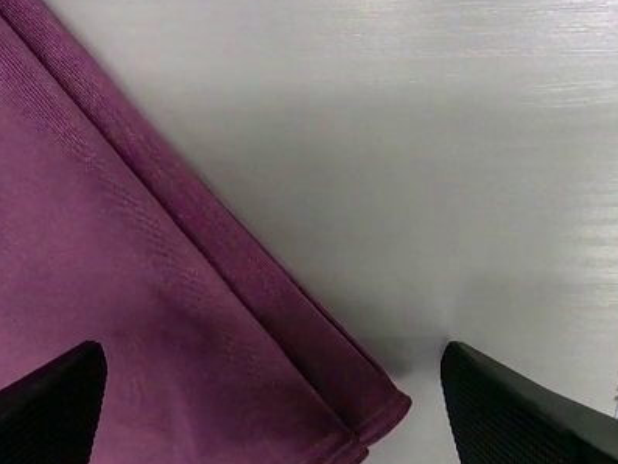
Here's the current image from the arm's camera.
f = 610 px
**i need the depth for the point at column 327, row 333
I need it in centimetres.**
15.1 cm.

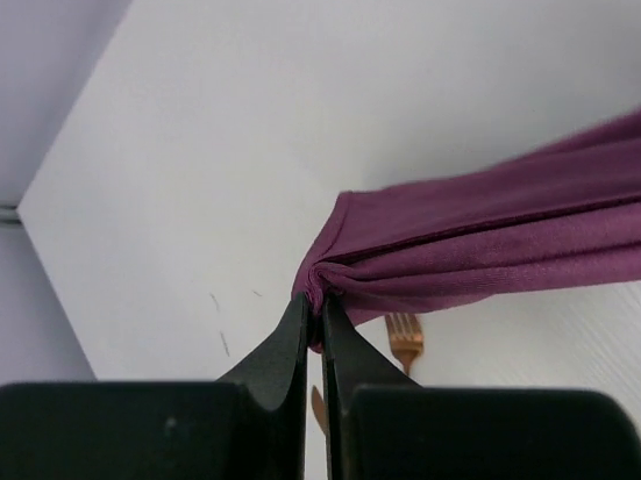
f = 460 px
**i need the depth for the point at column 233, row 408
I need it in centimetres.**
3.4 cm.

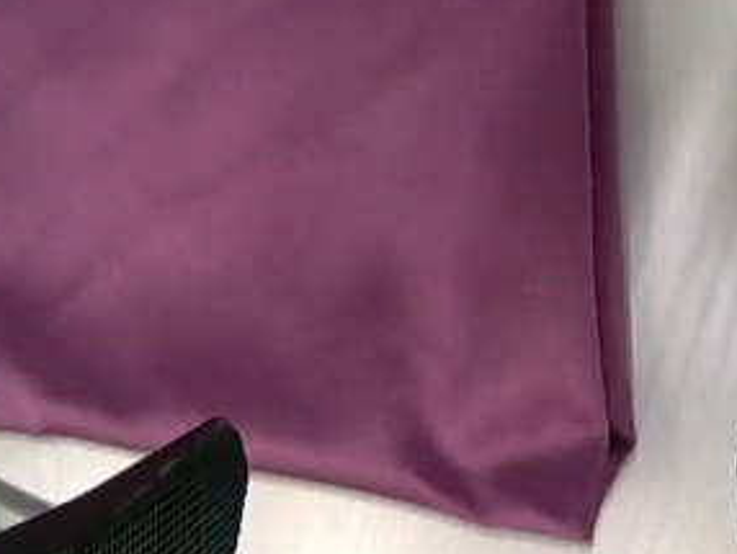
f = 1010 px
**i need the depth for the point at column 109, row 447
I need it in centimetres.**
30.4 cm.

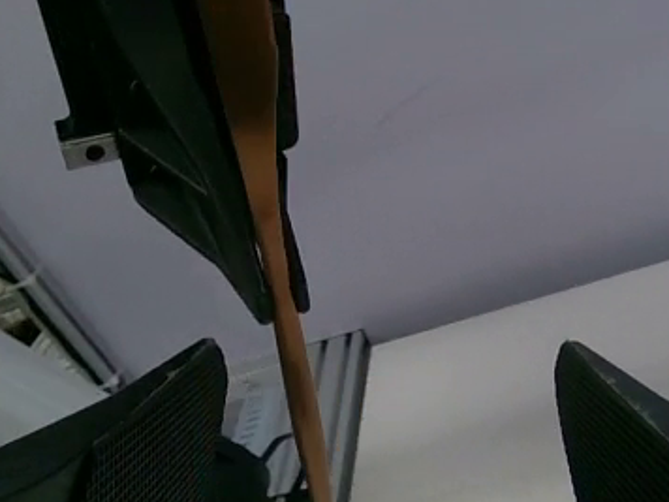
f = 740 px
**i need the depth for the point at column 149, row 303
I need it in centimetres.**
81.7 cm.

